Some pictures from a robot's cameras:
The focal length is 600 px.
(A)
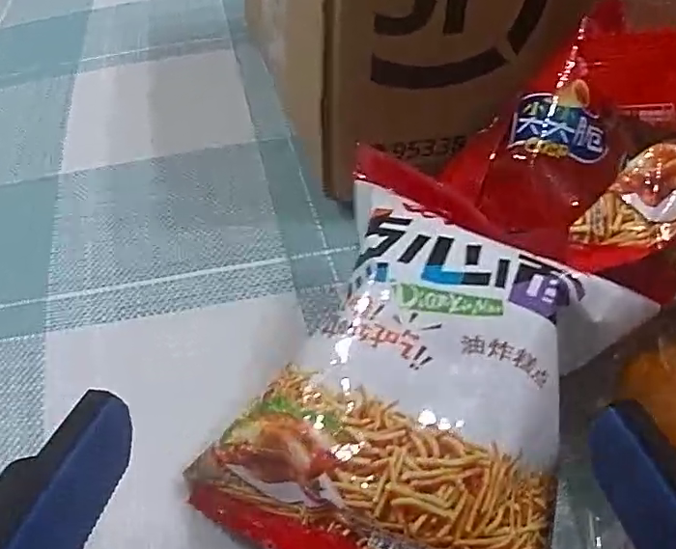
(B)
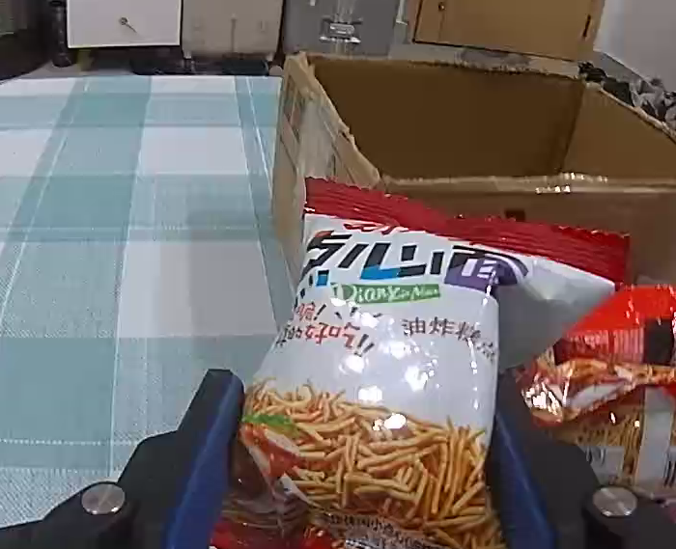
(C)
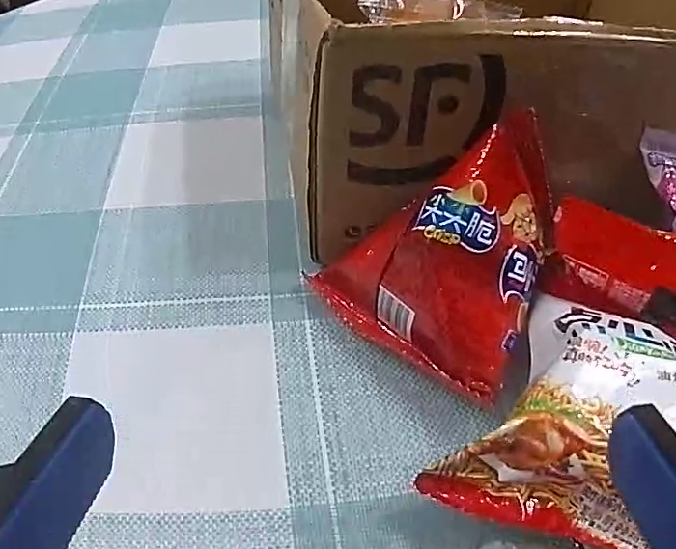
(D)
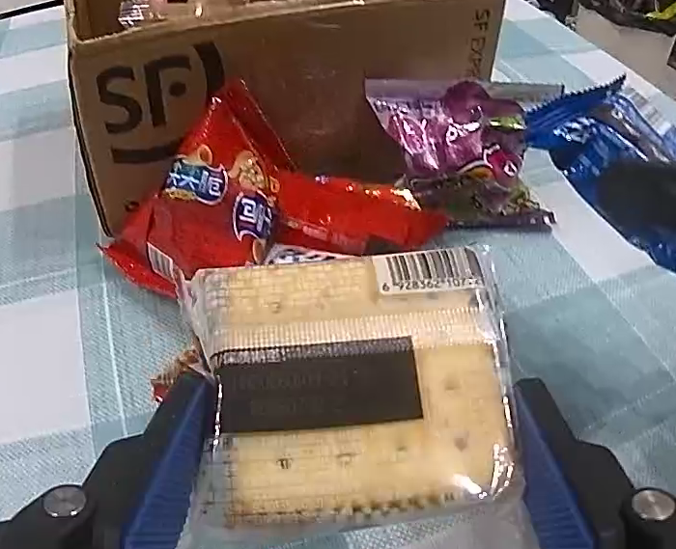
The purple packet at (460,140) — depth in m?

0.33

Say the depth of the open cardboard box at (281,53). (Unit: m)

0.30

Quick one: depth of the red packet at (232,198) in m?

0.29

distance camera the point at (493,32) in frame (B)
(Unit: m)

3.11

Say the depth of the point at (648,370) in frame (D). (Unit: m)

0.29

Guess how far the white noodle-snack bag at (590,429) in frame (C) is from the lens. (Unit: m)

0.18

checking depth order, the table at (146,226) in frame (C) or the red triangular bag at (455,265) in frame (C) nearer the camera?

red triangular bag

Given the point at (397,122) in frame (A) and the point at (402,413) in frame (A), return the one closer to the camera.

point at (402,413) in frame (A)

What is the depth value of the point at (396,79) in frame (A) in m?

0.20

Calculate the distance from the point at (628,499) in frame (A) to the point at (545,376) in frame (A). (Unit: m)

0.05

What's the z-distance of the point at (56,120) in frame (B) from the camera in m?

0.54

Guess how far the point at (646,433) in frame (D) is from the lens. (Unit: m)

0.26

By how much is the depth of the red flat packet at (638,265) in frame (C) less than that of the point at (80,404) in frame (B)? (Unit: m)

0.08

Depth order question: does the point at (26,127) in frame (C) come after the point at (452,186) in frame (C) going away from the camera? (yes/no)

Yes.

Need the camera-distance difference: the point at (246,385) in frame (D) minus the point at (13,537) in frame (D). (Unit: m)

0.05

